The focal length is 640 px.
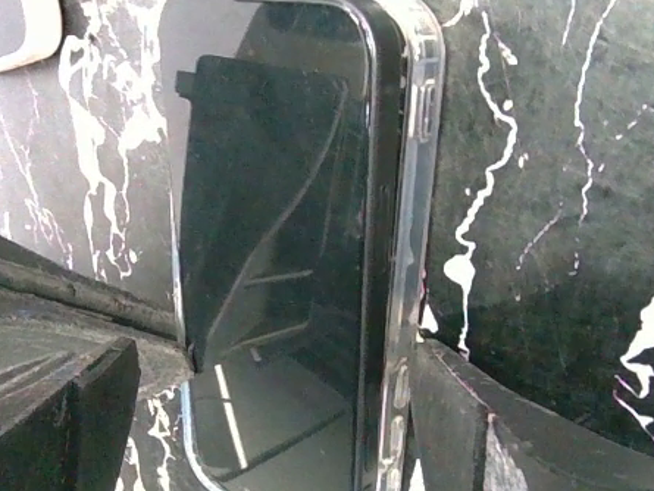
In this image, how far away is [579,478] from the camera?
66 millimetres

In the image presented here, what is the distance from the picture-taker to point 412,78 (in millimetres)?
124

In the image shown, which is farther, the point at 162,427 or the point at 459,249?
the point at 162,427

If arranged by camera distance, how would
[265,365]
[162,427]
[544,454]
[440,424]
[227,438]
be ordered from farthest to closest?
[162,427]
[227,438]
[265,365]
[440,424]
[544,454]

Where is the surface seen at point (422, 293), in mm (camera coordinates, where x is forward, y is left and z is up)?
(148, -22, -11)

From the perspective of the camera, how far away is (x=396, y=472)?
0.160 meters

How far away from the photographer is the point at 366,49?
11.9 cm

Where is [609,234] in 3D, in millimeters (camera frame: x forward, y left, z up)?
(120, -52, 2)

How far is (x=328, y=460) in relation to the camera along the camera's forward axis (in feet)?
0.521

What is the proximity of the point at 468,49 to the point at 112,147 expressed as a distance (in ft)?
0.420

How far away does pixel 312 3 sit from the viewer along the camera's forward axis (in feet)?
0.411

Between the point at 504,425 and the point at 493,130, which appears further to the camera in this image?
the point at 493,130

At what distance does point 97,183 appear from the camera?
0.220 metres

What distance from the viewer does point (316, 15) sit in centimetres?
12.5

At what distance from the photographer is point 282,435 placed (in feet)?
0.553

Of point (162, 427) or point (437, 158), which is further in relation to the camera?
point (162, 427)

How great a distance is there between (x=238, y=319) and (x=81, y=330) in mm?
43

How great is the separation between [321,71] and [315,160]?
0.018m

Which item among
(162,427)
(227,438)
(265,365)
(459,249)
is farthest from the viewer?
(162,427)

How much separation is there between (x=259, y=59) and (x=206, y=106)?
0.88 inches

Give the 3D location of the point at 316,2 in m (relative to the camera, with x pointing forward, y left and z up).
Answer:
(0.125, 0.002, 0.047)

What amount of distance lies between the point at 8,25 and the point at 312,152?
0.136 meters

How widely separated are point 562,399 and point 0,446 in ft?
0.349
